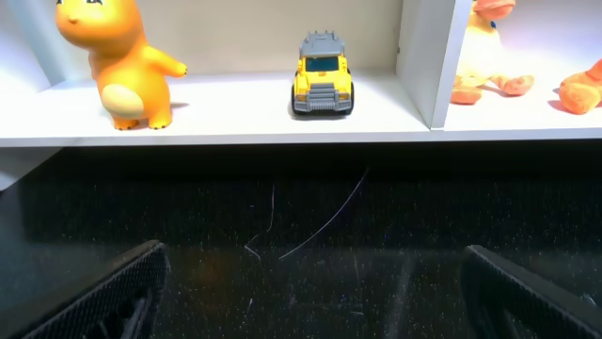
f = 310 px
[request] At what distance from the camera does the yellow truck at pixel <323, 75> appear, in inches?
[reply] approximately 12.1 inches
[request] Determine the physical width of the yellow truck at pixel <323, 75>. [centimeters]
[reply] approximately 5.7 centimeters
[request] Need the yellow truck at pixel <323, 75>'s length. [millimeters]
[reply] approximately 85 millimeters
